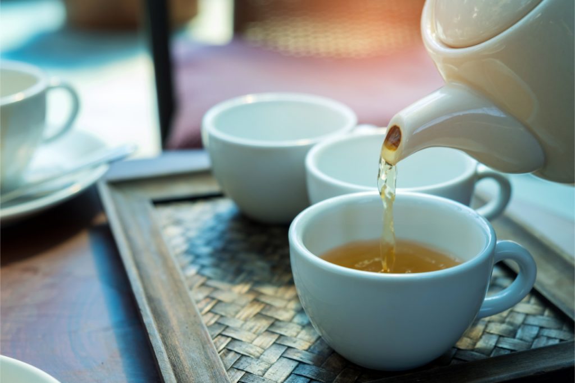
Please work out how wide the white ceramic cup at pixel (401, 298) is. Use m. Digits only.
0.104
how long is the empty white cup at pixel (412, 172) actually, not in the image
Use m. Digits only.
0.116
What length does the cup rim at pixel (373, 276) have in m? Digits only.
0.092
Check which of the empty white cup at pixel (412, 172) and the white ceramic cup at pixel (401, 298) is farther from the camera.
empty white cup
